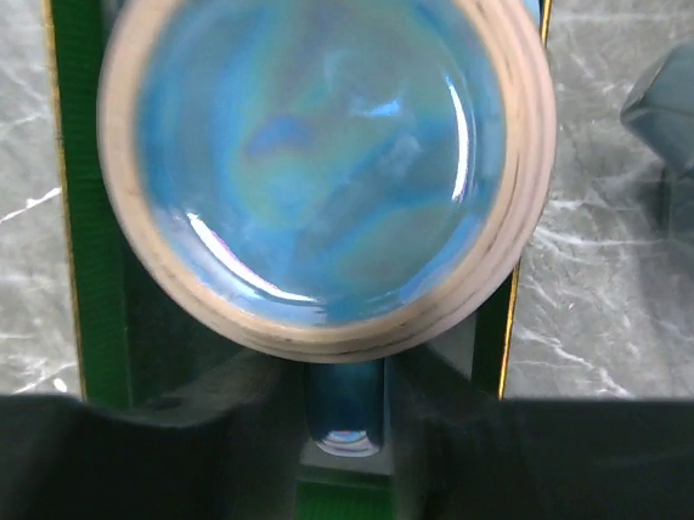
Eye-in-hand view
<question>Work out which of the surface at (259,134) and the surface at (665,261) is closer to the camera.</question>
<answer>The surface at (259,134).</answer>
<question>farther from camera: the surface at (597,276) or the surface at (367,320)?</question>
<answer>The surface at (597,276).</answer>
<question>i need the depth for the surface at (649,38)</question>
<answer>17.1 centimeters.</answer>
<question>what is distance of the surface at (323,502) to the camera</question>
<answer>22.6 centimeters.</answer>
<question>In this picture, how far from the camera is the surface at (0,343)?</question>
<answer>24.7 centimeters.</answer>
